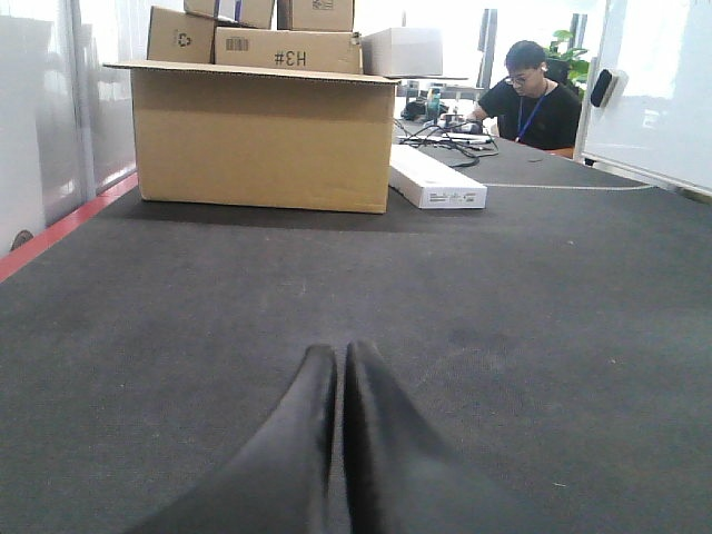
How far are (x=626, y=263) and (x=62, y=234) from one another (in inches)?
33.10

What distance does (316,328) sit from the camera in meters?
0.564

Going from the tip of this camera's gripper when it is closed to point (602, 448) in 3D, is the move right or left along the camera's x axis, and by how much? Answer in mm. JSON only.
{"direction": "right", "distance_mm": 191}

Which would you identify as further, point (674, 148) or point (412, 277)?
point (674, 148)

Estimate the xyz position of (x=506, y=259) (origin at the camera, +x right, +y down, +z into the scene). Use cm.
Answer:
(24.2, 2.7, 81.1)

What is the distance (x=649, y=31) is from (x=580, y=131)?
0.397m

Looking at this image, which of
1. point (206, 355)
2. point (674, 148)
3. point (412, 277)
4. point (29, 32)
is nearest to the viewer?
point (206, 355)

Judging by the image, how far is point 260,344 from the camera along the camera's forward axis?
529mm

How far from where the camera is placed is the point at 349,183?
3.287 ft

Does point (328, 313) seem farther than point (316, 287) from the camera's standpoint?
No

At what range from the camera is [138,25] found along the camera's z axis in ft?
4.480

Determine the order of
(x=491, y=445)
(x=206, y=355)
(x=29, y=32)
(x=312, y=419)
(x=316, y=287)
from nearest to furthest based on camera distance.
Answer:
(x=312, y=419), (x=491, y=445), (x=206, y=355), (x=316, y=287), (x=29, y=32)

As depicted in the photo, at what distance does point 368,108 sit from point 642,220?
0.593 metres

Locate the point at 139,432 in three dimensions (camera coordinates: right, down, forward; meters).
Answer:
(-0.145, 0.137, 0.397)

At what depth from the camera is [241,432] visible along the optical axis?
1.320 feet

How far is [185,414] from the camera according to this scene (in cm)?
41.8

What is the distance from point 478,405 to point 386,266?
1.068ft

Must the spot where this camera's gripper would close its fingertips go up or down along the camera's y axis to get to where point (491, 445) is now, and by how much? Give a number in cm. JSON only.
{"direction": "down", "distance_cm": 11.9}

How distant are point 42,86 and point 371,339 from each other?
2.266ft

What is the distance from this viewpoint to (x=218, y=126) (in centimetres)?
95.7

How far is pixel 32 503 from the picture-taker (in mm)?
329

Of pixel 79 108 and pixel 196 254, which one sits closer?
pixel 196 254

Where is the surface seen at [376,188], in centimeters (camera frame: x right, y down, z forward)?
(6.3, -9.7, 100.7)

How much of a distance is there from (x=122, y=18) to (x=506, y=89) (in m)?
2.161

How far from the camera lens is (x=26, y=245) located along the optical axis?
763 millimetres

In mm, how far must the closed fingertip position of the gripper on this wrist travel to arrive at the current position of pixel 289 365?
384

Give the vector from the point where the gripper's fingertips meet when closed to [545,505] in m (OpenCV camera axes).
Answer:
(0.128, 0.137, 0.229)
